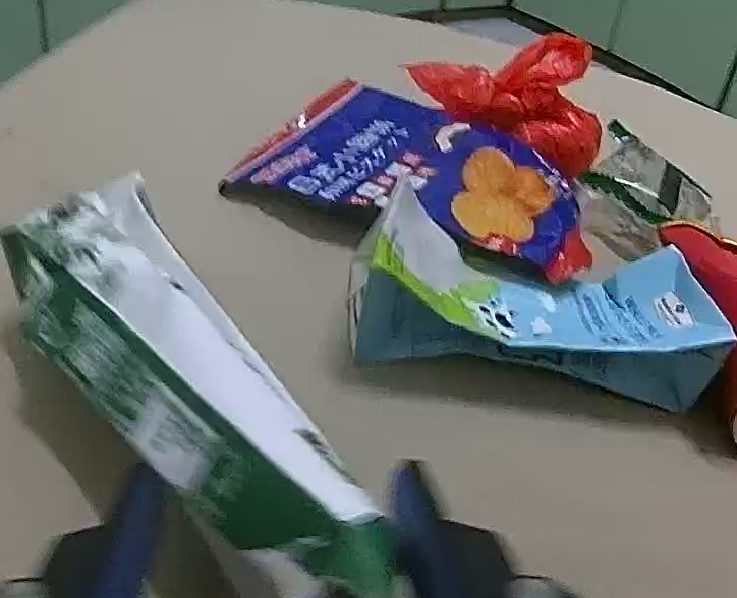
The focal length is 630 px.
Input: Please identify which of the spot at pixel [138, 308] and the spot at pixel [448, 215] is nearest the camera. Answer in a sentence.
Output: The spot at pixel [138, 308] is in front.
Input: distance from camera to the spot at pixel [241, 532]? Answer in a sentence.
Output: It's about 4.0 in away.
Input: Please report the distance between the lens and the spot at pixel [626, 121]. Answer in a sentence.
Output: The spot at pixel [626, 121] sits about 13.6 in away.
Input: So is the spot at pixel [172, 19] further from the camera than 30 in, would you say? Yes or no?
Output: no
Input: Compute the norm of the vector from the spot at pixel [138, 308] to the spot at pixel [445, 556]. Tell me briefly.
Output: About 3.0 in apart.
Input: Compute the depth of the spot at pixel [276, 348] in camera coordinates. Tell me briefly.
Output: Looks like 6.9 in.
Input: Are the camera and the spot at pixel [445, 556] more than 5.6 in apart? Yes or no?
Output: no
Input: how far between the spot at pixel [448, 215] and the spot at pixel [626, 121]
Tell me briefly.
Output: 8.2 in
